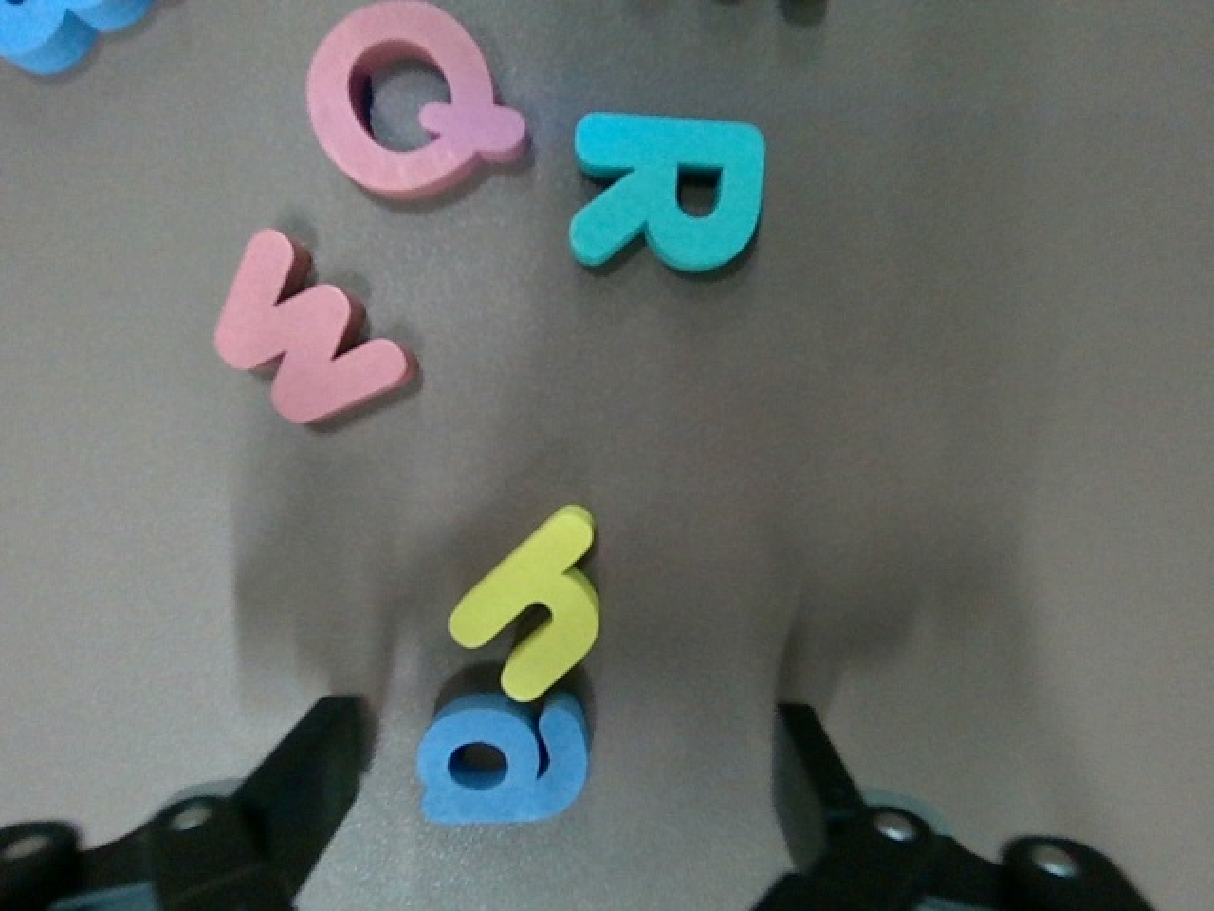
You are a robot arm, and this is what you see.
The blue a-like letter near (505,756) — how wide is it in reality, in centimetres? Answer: 3.3 cm
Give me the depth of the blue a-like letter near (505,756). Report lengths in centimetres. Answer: 14.8 cm
